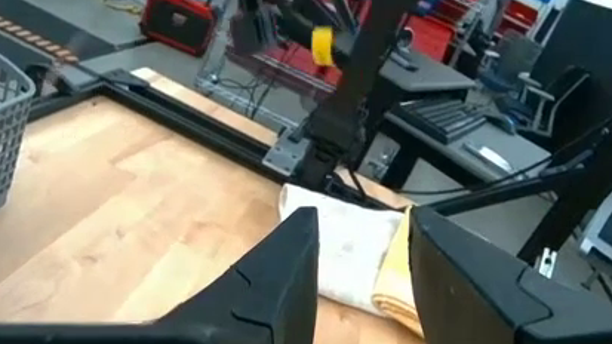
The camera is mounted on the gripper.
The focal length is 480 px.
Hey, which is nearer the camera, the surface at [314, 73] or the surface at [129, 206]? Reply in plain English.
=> From the camera's viewpoint, the closer of the surface at [314, 73] and the surface at [129, 206] is the surface at [129, 206].
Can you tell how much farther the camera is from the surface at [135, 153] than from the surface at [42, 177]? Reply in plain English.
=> Subtracting the depth of the surface at [42, 177] from that of the surface at [135, 153] gives 12.2 centimetres.
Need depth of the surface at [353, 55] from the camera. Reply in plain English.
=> The surface at [353, 55] sits 64.5 centimetres from the camera.
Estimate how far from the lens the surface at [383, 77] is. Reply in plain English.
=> The surface at [383, 77] appears at a camera distance of 115.3 centimetres.
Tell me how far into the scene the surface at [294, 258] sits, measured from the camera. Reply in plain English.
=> In camera coordinates, the surface at [294, 258] has a depth of 7.9 centimetres.
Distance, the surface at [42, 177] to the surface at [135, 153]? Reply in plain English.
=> Measured point to point, the surface at [42, 177] and the surface at [135, 153] are 14.2 centimetres apart.
